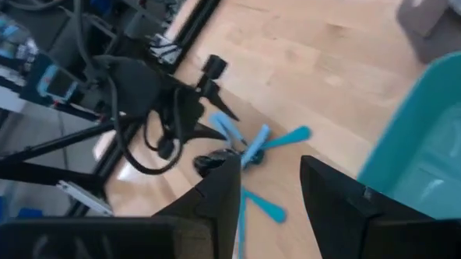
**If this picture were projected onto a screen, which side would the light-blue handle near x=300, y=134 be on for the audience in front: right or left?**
right

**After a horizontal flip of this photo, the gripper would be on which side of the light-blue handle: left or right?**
right

